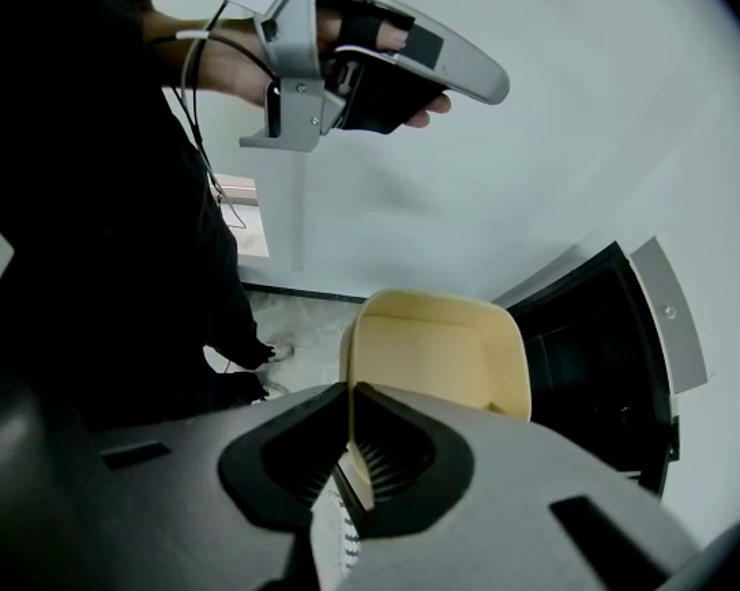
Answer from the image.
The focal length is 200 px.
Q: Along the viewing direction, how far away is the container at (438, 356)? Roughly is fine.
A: about 16 cm
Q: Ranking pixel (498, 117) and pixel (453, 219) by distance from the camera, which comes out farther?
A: pixel (453, 219)
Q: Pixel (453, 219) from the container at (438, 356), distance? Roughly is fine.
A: about 62 cm
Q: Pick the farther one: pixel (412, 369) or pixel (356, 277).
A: pixel (356, 277)
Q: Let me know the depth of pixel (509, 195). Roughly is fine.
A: about 56 cm
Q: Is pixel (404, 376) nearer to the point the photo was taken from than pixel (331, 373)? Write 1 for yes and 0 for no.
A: 1
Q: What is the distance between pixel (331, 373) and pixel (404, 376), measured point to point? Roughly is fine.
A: about 93 cm
